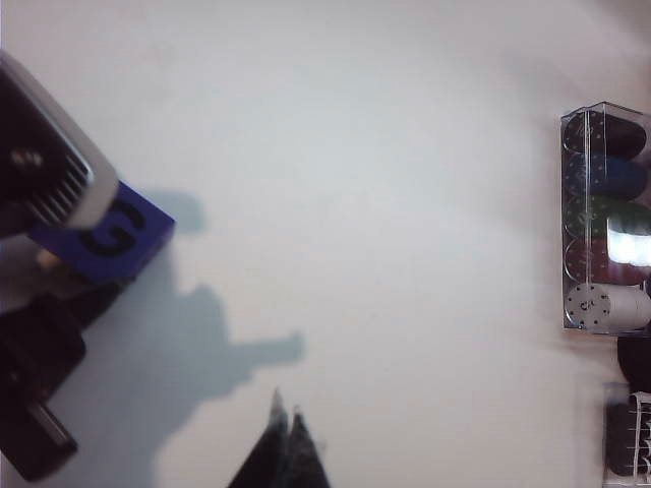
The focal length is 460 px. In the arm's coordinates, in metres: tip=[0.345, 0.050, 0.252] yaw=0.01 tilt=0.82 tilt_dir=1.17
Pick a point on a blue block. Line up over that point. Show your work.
Blue block: pixel (114, 251)
Where the gripper would land: (184, 357)
Error right in the image ≈ -0.044 m
Error up in the image ≈ 0.057 m
Image right, in the arm's axes = (cos(yaw), sin(yaw)) = (cos(0.01), sin(0.01)) = (1.000, 0.010)
Image up, in the arm's axes = (-sin(yaw), cos(yaw)) = (-0.010, 1.000)
Move = error right × image right + error up × image up = -0.044 × (1.000, 0.010) + 0.057 × (-0.010, 1.000) = (-0.045, 0.057) m
Goal = tip + move = (0.345, 0.050) + (-0.045, 0.057) = (0.300, 0.107) m
Length of the move = √((-0.045)² + 0.057²) = 0.073 m
Lined up to begin with (within 0.02 m)? 0.073 ≥ 0.02, so no
